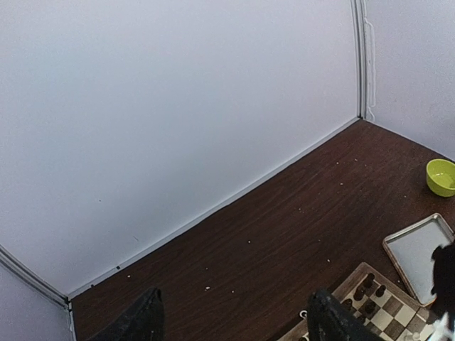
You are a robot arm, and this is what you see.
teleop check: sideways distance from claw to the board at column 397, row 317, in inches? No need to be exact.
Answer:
10 to the right
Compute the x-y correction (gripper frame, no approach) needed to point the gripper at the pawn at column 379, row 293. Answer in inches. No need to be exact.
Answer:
10 to the right; 9 down
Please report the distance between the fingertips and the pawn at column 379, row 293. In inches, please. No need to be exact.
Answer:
14
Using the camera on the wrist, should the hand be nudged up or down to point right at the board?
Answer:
down
